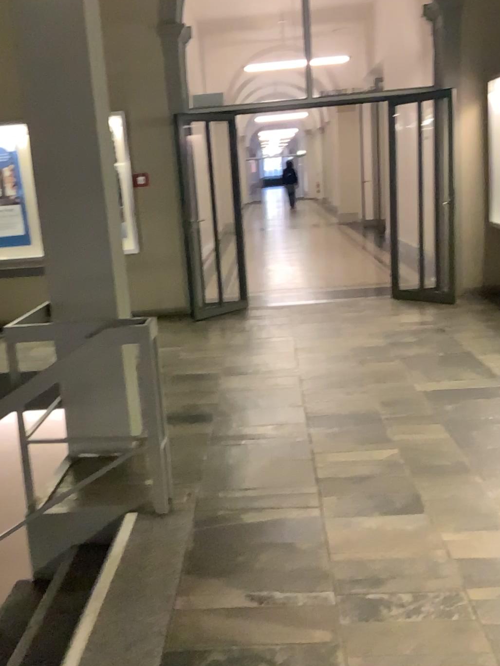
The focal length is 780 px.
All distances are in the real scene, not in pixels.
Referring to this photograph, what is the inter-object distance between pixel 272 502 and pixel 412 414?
141cm

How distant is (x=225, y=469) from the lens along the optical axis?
405 cm

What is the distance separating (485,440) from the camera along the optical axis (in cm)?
422

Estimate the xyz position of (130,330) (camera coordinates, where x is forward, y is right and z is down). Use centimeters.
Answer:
(365, -56, -1)

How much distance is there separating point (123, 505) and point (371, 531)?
1199mm

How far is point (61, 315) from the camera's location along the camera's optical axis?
4.18 metres

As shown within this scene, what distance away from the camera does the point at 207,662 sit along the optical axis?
244cm

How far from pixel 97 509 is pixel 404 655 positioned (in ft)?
5.85

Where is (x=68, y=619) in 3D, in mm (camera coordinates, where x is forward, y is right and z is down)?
(3012, -711, 1122)

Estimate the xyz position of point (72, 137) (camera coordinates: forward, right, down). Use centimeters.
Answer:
(402, -92, -102)

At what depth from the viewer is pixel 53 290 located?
4.17m

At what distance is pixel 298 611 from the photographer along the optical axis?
2695mm

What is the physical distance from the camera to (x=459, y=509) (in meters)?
3.42

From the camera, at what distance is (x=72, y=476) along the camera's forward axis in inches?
157

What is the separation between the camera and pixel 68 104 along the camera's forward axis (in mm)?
3982
